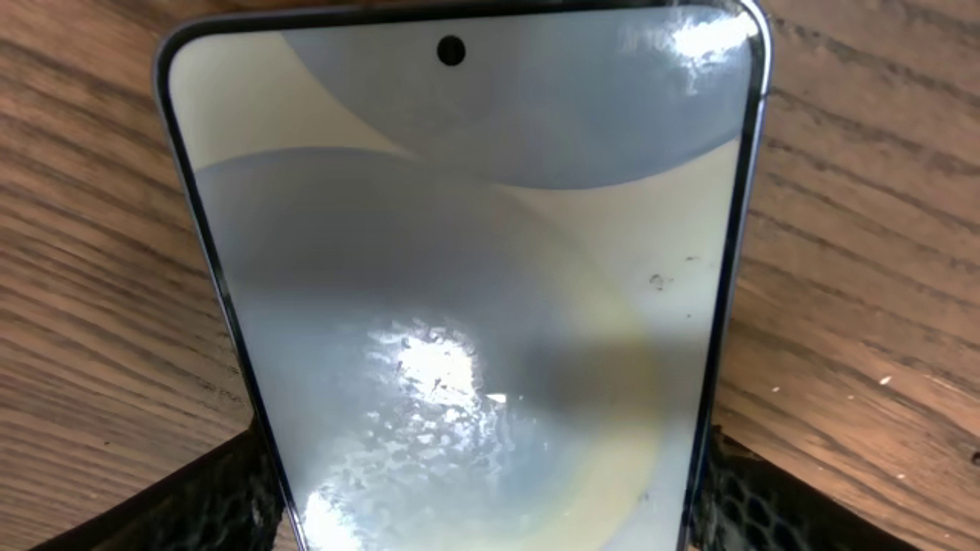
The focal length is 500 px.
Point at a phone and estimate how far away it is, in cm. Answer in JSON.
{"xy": [464, 167], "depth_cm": 6.6}
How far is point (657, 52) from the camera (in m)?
0.06
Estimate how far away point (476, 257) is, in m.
0.07
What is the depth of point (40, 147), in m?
0.07
